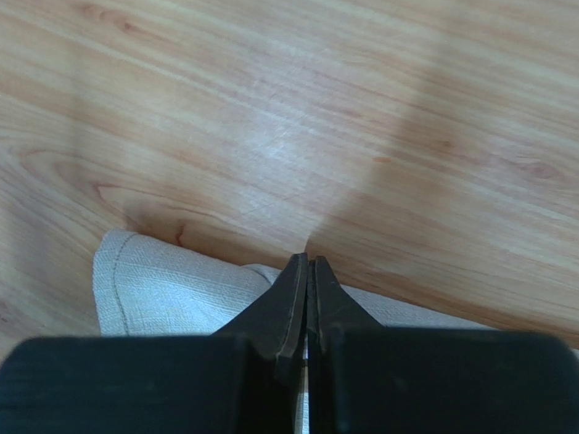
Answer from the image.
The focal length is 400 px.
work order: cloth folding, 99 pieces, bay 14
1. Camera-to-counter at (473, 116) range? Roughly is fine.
12 centimeters
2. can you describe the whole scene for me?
a pale, light grey-blue cloth with a stitched edge lies on a light brown wood-grain surface. the black gripper reaches in from the bottom of the view, with its narrow fingertips over the cloth. the rest of the surface in view is bare apart from some soft shadows.
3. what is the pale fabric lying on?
a wooden surface
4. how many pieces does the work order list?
99 pieces
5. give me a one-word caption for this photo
cloth
